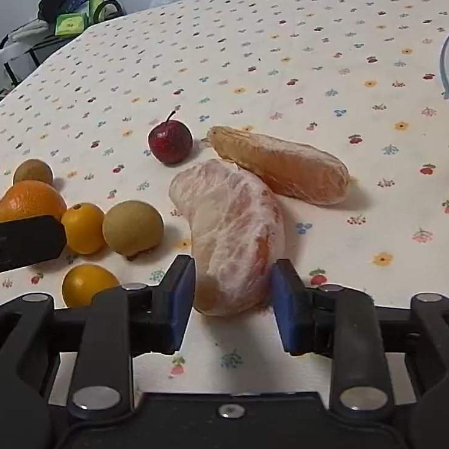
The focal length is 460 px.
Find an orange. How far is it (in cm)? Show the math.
Pixel: (84, 219)
Edges: (82, 203), (84, 254)
Size in pixels = sqrt((84 - 82)**2 + (254 - 203)**2) = 51 px
Real size ~ 2.5 cm
Distance = focal length * real size / size in pixels = 460 * 2.5 / 51 = 22.5 cm
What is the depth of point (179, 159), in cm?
26.0
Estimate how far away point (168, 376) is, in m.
0.15
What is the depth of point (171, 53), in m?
0.41
